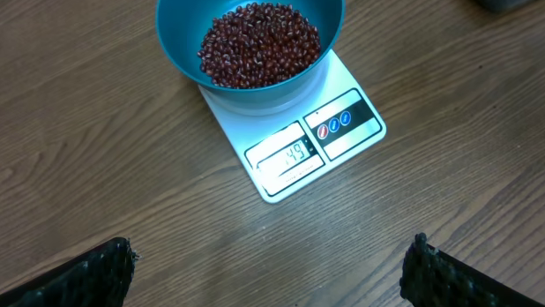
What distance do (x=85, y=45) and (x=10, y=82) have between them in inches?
4.24

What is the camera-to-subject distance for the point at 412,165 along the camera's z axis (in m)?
0.310

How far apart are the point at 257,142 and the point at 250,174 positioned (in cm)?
3.5

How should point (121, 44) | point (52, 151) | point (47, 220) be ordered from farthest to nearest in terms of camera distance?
point (121, 44) > point (52, 151) > point (47, 220)

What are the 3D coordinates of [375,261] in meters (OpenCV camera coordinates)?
(0.104, 0.109, 0.288)

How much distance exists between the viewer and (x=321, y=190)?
0.309 meters

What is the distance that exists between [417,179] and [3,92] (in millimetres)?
524

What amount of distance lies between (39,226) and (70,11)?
0.962ft

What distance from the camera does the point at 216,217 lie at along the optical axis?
0.310m

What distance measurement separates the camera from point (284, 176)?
0.983 feet

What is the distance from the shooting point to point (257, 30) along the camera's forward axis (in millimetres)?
305

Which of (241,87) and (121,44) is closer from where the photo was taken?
(241,87)

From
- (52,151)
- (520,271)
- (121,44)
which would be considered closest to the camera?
(520,271)

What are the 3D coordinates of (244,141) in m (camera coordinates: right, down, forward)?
(-0.030, -0.013, 0.307)

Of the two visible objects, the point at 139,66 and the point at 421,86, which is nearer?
the point at 421,86

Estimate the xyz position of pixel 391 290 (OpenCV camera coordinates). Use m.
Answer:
(0.117, 0.135, 0.280)

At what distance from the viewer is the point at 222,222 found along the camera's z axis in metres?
0.308

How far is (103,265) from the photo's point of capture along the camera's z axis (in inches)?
3.12

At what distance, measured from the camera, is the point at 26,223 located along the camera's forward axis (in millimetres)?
323

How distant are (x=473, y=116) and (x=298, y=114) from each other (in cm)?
19.8

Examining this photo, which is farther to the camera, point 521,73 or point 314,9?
point 521,73

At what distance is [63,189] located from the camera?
1.086 feet

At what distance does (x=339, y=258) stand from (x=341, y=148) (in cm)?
11.2
